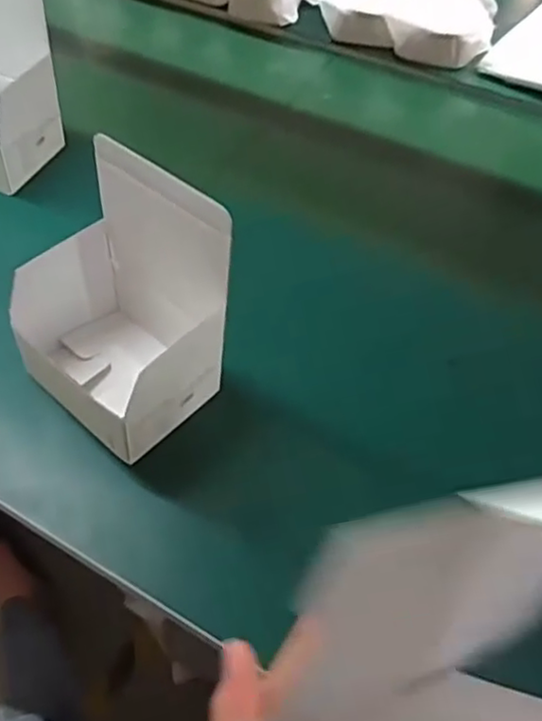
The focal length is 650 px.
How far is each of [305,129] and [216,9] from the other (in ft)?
1.105

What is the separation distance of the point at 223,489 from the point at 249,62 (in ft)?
2.699

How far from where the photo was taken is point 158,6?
3.661 ft

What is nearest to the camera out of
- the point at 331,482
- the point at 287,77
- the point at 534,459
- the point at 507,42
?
the point at 331,482

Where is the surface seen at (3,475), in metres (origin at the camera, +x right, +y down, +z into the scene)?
(-0.235, 0.102, 0.535)

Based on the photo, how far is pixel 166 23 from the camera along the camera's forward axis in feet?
3.728

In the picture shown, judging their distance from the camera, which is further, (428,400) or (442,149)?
(442,149)

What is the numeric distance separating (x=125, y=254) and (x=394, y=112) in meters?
0.653

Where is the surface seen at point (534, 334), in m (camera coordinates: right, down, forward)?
(0.279, -0.025, 0.754)

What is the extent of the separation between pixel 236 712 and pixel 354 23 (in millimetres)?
982

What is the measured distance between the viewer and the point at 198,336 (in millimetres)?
516

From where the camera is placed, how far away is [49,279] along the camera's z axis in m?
0.533

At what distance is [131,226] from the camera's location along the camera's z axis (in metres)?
0.538

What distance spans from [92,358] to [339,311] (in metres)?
0.369

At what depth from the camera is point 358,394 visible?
84.7 centimetres

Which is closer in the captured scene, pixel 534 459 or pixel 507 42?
pixel 534 459

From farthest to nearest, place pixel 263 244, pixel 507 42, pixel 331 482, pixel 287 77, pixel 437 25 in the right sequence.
pixel 507 42 > pixel 287 77 > pixel 437 25 > pixel 263 244 > pixel 331 482

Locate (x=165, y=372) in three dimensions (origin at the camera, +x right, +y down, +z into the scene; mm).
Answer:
(-85, 11, 498)

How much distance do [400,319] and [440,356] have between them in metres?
0.065

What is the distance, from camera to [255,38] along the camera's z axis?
3.537 ft

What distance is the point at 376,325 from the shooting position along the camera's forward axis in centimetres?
83.8

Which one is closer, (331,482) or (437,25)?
(331,482)

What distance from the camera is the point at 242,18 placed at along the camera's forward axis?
41.47 inches
